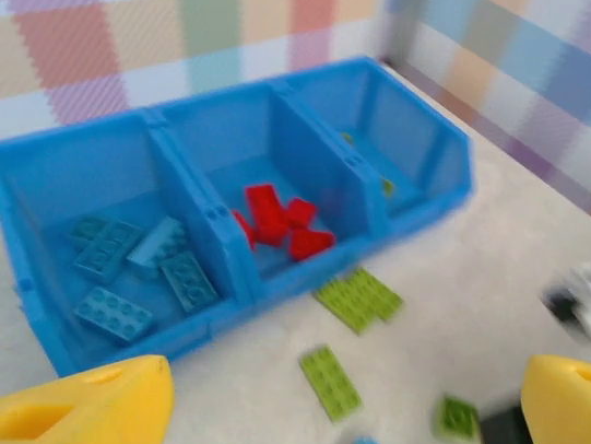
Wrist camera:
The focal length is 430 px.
Someone who gets it wrong says the longer blue brick near (x=166, y=241) is on which side of the gripper in the camera view, right or left?
=> right
If this photo were turned upside down, which would then appear lower in it: the longer blue brick near (x=166, y=241) or the green brick near (x=321, y=367)?
=> the longer blue brick
Is it wrong to say the green brick near (x=321, y=367) isn't to the left of the longer blue brick near (x=166, y=241)?
=> no
In a y-up frame laid over the photo, is the y component of the offset vector from the green brick near (x=321, y=367) toward the longer blue brick near (x=166, y=241) negative or positive?
=> positive
